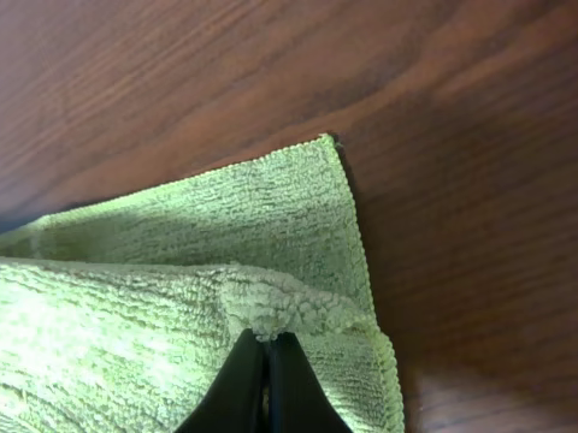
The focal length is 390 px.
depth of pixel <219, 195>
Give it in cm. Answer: 16.0 centimetres
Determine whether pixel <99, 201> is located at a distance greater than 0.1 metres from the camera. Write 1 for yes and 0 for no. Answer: 1
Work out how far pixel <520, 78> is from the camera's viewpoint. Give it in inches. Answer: 5.0 inches
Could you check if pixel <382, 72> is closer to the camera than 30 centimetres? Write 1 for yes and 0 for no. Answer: 1
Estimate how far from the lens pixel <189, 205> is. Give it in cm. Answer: 16.5 centimetres
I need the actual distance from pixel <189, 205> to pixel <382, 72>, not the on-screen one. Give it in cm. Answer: 9.2 centimetres
